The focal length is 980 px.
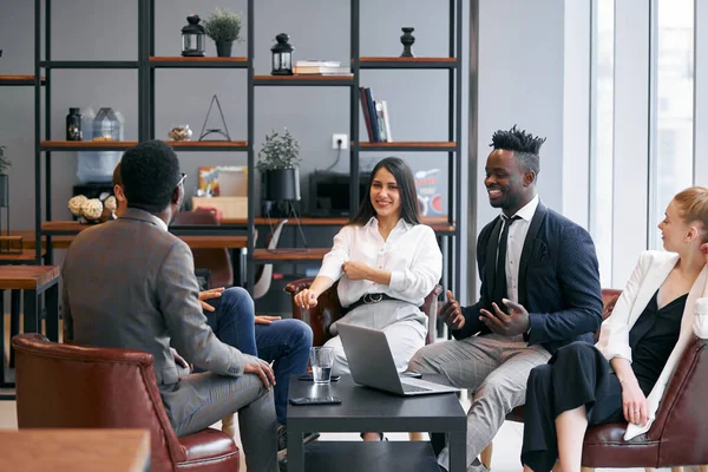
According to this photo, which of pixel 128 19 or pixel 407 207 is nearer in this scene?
pixel 407 207

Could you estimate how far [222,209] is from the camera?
8.01 meters

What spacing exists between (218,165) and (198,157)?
0.60 feet

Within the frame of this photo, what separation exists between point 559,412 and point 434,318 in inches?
55.3

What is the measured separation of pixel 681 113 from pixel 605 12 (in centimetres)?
129

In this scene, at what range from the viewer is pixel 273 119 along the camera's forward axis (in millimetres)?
8477

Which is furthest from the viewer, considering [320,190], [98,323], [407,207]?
[320,190]

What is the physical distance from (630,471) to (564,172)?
7.79 feet

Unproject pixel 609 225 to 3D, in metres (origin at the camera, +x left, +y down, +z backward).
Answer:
(-1.45, -0.06, -5.55)

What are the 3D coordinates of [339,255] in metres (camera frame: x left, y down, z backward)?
(0.06, 0.08, -4.21)

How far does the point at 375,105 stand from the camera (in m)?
5.96

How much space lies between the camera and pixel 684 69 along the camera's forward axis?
4.49 meters

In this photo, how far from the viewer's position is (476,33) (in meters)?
5.76

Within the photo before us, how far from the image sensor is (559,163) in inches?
218

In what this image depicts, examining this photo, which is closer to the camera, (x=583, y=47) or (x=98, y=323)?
(x=98, y=323)

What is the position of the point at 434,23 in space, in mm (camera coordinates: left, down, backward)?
(-690, -1819, -8383)

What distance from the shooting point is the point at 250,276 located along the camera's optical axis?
5.95 meters

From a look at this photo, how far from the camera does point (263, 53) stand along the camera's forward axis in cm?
841

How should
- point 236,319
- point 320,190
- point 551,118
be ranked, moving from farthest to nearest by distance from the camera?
1. point 320,190
2. point 551,118
3. point 236,319

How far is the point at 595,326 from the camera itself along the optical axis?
352cm

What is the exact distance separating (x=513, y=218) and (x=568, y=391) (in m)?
0.87

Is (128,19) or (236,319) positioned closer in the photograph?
(236,319)

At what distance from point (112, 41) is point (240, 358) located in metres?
6.09
